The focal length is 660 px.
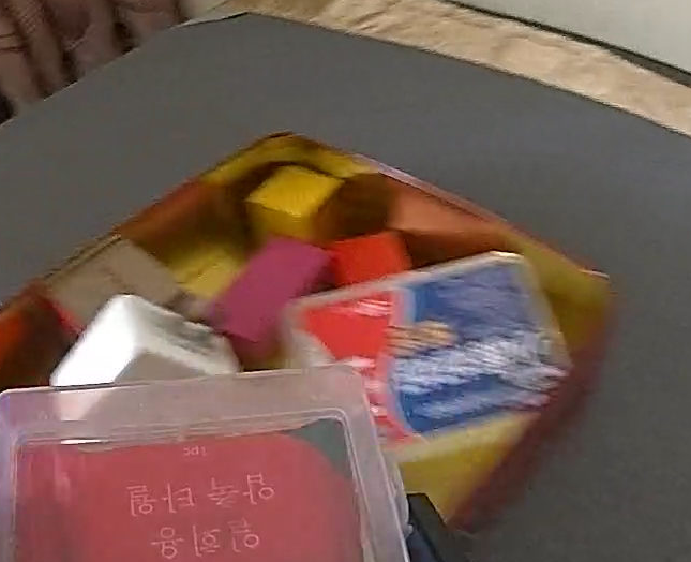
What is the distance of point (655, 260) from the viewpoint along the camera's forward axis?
0.311 meters

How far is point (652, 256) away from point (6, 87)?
2.434 ft

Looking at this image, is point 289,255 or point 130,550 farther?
point 289,255

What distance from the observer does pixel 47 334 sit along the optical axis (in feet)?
0.824

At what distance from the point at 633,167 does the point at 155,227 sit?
0.894ft

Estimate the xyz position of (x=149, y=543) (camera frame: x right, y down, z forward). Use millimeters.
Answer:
(-30, 41, 94)

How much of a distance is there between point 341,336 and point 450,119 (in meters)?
0.232

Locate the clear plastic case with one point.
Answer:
(194, 533)

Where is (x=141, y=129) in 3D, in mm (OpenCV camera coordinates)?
(-139, -108, 440)

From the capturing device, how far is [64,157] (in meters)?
0.428

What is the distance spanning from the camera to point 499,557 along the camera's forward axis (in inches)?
7.84

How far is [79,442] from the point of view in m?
0.104

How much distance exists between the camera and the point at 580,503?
0.212 m

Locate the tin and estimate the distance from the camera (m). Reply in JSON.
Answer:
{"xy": [590, 302], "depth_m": 0.224}

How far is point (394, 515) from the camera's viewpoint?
103 mm

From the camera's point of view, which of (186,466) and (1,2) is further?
(1,2)

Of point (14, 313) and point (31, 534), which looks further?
point (14, 313)

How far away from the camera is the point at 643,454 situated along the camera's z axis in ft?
0.745

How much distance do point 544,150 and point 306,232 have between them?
0.167 m
